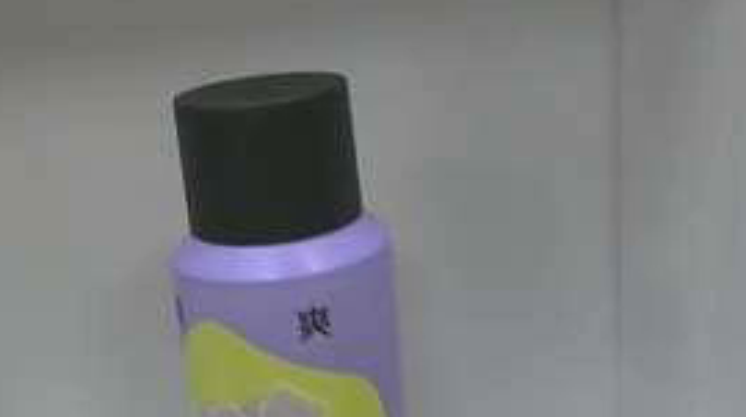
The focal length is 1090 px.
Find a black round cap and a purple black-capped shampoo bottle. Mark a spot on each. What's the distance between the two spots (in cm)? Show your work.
Black round cap: pixel (269, 153), depth ~ 19.8 cm
Purple black-capped shampoo bottle: pixel (285, 263), depth ~ 20.0 cm
Difference in the image plane ~ 2.0 cm
Depth difference = 20.0 - 19.8 = 0.2 cm
Total distance = sqrt(difference in the image plane**2 + depth difference**2) = sqrt(2.0**2 + 0.2**2) = 2.0 cm
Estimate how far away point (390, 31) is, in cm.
27.2
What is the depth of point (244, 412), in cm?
20.8
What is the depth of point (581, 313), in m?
0.300
